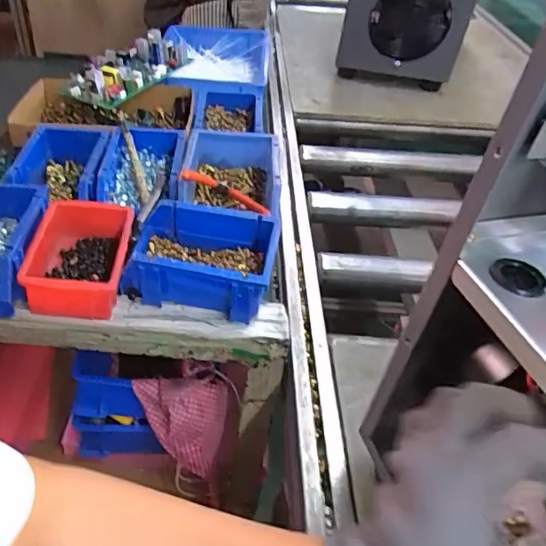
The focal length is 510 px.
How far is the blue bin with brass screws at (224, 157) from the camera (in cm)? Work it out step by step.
Edges: (178, 177), (279, 177)
Actual size ≈ 13.0 cm
Apparent size = 279 - 178 = 101 px
Distance from the camera = focal length · actual size / apparent size = 510 · 13.0 / 101 = 65.6 cm
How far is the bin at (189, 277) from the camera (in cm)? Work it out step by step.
Edges: (135, 244), (272, 272)
Actual size ≈ 15.1 cm
Apparent size = √((272 - 135)² + (272 - 244)²) = 140 px
Distance from the camera = focal length · actual size / apparent size = 510 · 15.1 / 140 = 55.0 cm
